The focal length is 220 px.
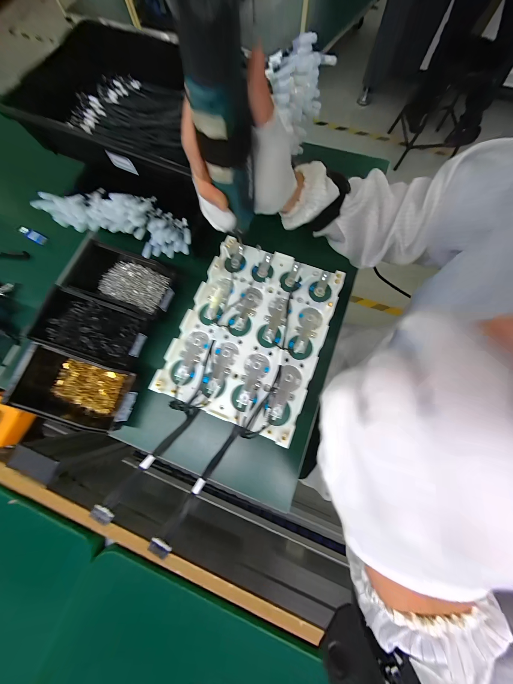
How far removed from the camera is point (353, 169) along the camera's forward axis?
586 millimetres

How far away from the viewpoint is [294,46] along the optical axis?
33.6cm

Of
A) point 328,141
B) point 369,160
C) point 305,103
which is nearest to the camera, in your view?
point 305,103

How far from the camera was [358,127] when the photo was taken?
1790 millimetres

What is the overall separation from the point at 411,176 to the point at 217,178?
6.839 ft

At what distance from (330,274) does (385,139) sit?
2108 millimetres

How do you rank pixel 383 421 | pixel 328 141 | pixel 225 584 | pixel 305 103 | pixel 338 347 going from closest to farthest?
pixel 383 421, pixel 225 584, pixel 305 103, pixel 338 347, pixel 328 141

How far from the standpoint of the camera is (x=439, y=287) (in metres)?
0.257

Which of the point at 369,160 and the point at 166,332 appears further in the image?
the point at 369,160

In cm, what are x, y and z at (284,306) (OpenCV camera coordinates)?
(3.8, -4.7, 29.6)

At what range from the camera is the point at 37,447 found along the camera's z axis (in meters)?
0.378

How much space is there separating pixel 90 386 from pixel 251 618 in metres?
0.433

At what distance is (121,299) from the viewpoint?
418mm

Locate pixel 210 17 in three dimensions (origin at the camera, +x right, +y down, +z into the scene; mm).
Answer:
(-23, -163, 110)

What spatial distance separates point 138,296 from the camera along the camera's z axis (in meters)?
0.421

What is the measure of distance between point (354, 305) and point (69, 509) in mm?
1346

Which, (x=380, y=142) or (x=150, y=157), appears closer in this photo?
(x=150, y=157)

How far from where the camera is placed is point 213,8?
108 millimetres

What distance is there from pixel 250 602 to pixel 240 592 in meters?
0.017

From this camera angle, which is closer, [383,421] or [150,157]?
[383,421]

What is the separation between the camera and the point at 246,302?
30.0cm

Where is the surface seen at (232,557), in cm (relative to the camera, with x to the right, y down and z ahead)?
(-3.9, 35.4, 36.1)

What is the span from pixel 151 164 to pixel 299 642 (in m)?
0.728
